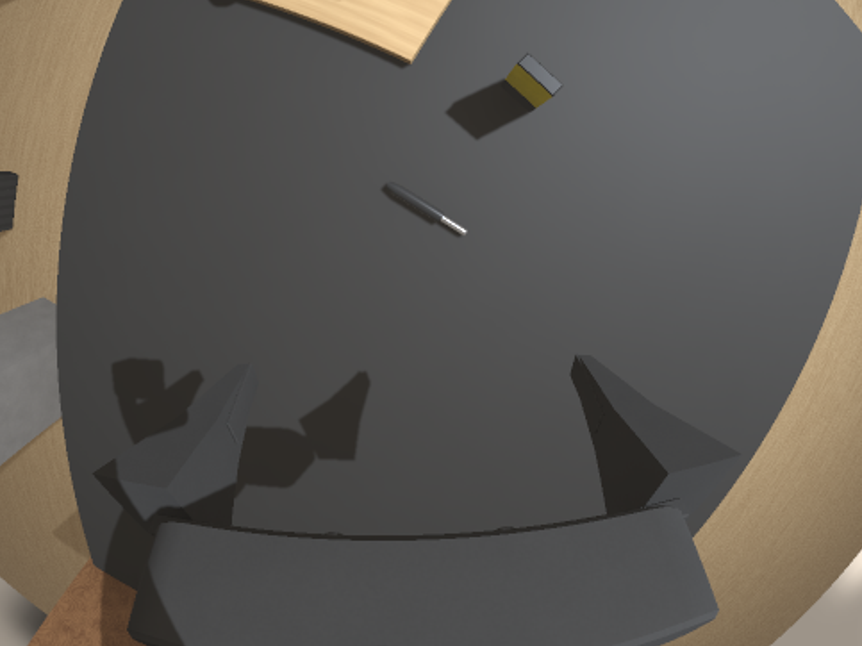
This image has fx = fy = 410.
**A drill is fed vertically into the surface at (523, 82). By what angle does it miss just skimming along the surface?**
around 1°

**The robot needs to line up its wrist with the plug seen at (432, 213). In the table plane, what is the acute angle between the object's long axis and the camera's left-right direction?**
around 33°

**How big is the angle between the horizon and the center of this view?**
around 72°

